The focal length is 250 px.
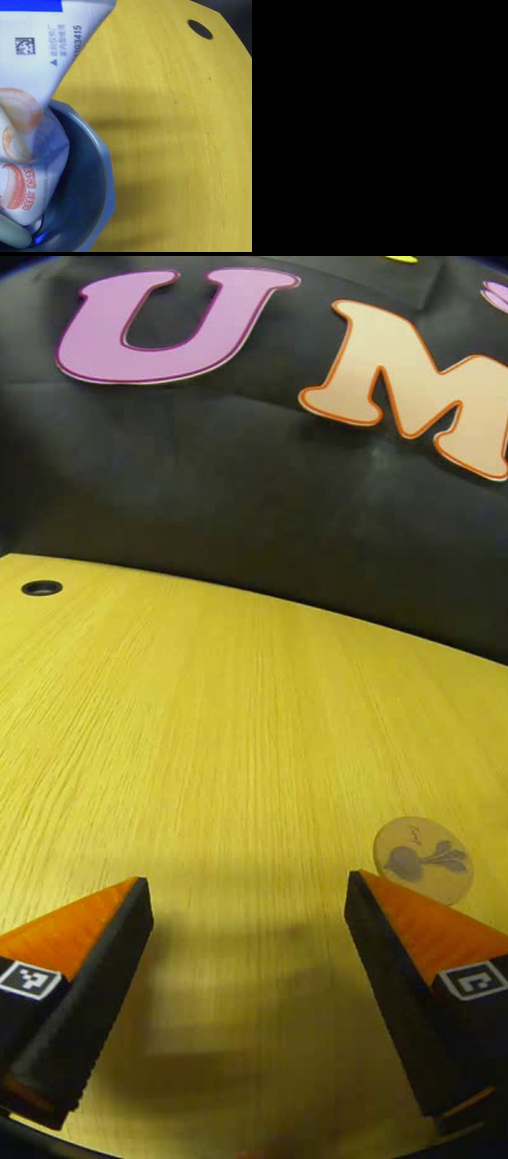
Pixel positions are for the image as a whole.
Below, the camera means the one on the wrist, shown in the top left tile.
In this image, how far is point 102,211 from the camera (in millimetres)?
78

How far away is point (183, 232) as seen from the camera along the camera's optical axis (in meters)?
0.215

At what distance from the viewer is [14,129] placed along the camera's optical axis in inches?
2.64

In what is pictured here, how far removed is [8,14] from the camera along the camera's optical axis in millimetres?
51

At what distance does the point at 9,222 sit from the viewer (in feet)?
0.268

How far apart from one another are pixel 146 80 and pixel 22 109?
220mm

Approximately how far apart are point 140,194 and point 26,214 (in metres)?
0.134

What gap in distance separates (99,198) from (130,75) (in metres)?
0.202

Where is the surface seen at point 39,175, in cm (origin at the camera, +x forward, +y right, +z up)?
(8.6, -3.2, -2.1)

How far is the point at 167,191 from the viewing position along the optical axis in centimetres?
22.3

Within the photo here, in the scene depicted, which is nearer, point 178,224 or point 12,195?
point 12,195

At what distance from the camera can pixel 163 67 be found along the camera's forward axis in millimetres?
296

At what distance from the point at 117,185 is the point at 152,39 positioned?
0.223 meters

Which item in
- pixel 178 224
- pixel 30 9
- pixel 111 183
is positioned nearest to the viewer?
pixel 30 9

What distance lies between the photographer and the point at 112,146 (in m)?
0.216

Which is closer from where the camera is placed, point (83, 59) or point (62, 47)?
point (62, 47)

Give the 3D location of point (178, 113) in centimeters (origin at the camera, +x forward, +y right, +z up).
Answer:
(27.0, 6.0, 1.6)

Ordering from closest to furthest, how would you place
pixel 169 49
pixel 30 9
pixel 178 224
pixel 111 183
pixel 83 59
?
pixel 30 9, pixel 111 183, pixel 178 224, pixel 83 59, pixel 169 49

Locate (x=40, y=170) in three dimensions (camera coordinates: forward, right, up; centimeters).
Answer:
(8.5, -3.1, -1.9)

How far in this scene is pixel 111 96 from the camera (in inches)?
9.44

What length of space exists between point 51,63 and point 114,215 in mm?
164

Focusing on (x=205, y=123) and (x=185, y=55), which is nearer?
(x=205, y=123)

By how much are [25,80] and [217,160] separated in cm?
25.7
